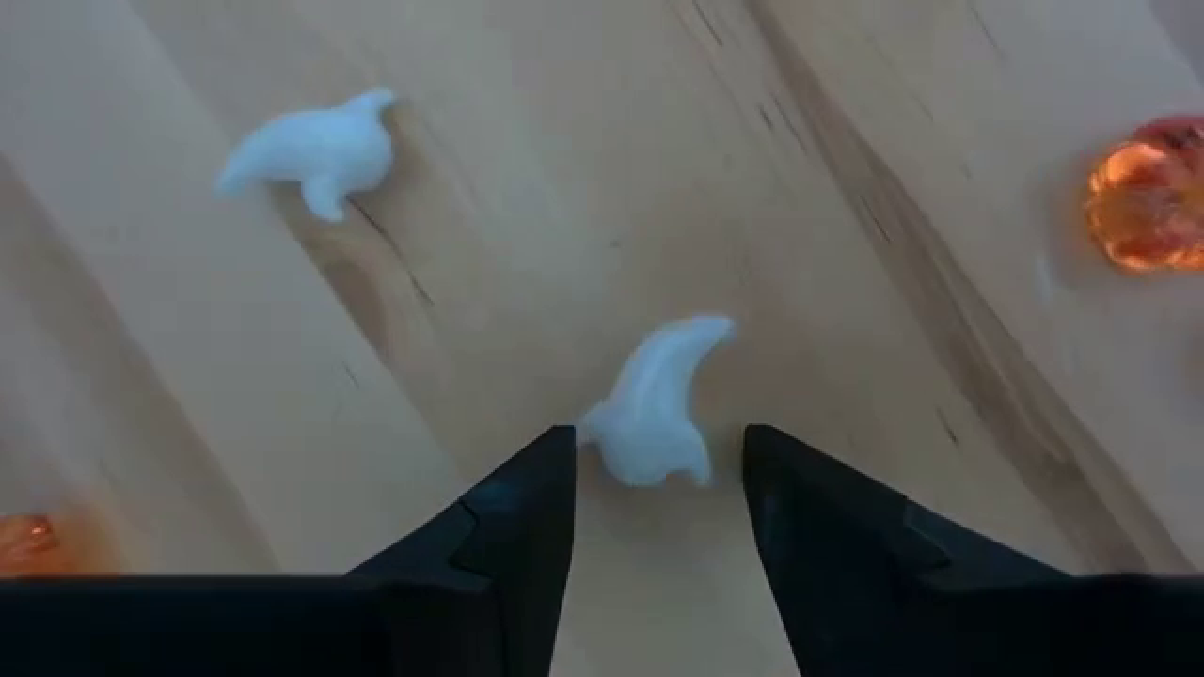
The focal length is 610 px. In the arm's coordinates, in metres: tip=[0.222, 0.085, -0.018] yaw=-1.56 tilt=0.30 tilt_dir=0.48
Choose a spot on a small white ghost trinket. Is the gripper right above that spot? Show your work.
Small white ghost trinket: pixel (659, 399)
Spot straight below the gripper: (664, 447)
Offset right in the image ≈ -0.001 m
Offset up in the image ≈ 0.010 m
Image right, in the arm's axes = (cos(yaw), sin(yaw)) = (cos(-1.56), sin(-1.56)) = (0.011, -1.000)
Image up, in the arm's axes = (-sin(yaw), cos(yaw)) = (1.000, 0.011)
Move = offset right × image right + offset up × image up = -0.001 × (0.011, -1.000) + 0.010 × (1.000, 0.011) = (0.010, 0.001) m
Target = tip + move = (0.222, 0.085) + (0.010, 0.001) = (0.232, 0.086) m
Distance to move = √(0.010² + 0.001²) = 0.010 m
Lined up (within 0.02 m)? 0.010 < 0.02, so yes
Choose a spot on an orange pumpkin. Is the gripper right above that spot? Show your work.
Orange pumpkin: pixel (1148, 194)
Spot straight below the gripper: (664, 447)
Offset right in the image ≈ 0.071 m
Offset up in the image ≈ 0.042 m
Image right, in the arm's axes = (cos(yaw), sin(yaw)) = (cos(-1.56), sin(-1.56)) = (0.011, -1.000)
Image up, in the arm's axes = (-sin(yaw), cos(yaw)) = (1.000, 0.011)
Move = offset right × image right + offset up × image up = 0.071 × (0.011, -1.000) + 0.042 × (1.000, 0.011) = (0.043, -0.071) m
Target = tip + move = (0.222, 0.085) + (0.043, -0.071) = (0.265, 0.014) m
Distance to move = √(0.043² + (-0.071)²) = 0.083 m
Lined up (within 0.02 m)? 0.083 ≥ 0.02, so no
